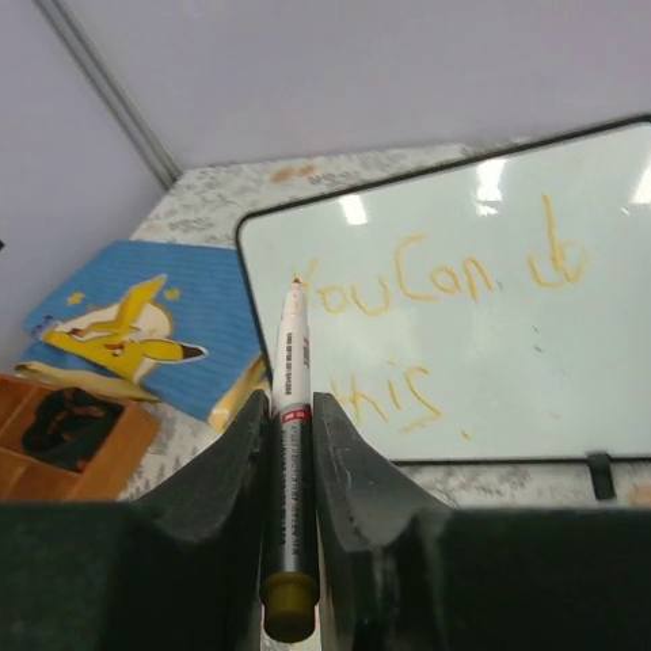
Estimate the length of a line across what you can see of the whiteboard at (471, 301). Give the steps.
True span ≈ 20.3 cm
Edge pixels: (456, 163), (488, 458)
Span in pixels = √((488 - 456)² + (458 - 163)²) = 297 px
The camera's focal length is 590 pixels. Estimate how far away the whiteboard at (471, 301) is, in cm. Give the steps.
Distance from the camera = focal length × true span / span in pixels = 590 × 20.3 / 297 = 40.3 cm
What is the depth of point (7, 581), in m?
0.031
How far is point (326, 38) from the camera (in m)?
0.707
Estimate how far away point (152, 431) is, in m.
0.610
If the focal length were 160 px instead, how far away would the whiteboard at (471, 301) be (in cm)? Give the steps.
Distance from the camera = focal length × true span / span in pixels = 160 × 20.3 / 297 = 10.9 cm
